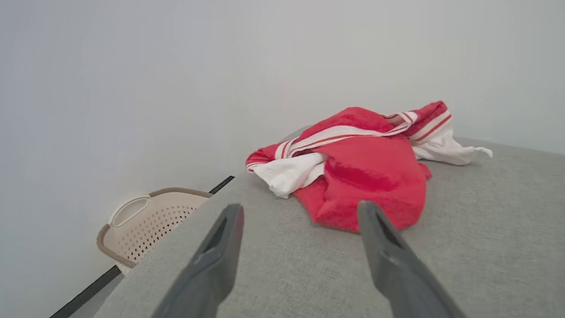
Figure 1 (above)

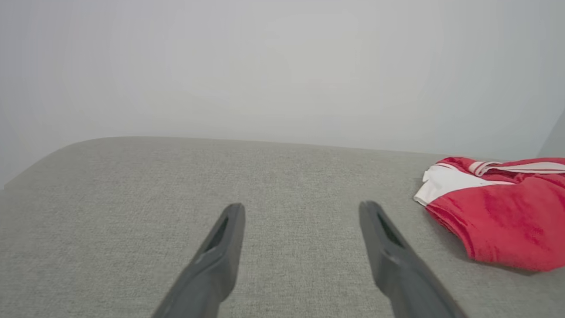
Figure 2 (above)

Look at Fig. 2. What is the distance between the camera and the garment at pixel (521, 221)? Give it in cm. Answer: approximately 25.2 centimetres
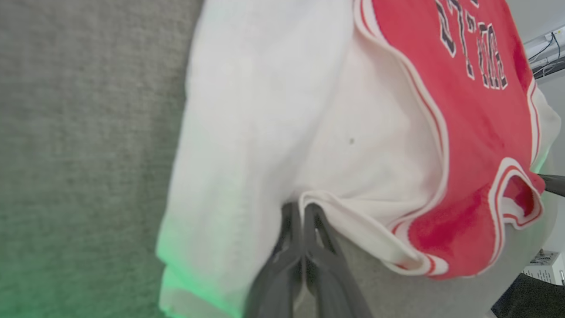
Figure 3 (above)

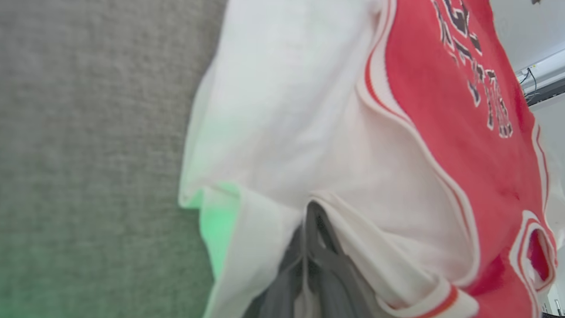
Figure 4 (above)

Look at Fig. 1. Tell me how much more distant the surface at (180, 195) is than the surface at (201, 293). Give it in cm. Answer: approximately 81.4 centimetres
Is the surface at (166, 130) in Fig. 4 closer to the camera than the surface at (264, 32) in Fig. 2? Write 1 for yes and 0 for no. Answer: 1
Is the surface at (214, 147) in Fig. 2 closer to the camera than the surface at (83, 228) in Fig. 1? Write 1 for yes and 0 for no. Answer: 1
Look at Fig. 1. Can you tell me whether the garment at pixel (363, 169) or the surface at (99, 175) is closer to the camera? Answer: the garment at pixel (363, 169)
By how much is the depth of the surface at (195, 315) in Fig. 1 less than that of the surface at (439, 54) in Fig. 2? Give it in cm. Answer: 47.8 centimetres
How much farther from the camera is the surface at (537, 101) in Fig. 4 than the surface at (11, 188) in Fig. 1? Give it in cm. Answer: 65.6 centimetres
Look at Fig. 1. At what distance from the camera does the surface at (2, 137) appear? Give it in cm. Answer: approximately 55.5 centimetres
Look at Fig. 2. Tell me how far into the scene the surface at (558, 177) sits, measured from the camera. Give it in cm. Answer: approximately 31.1 centimetres
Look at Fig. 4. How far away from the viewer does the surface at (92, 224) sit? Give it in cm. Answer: approximately 6.3 centimetres
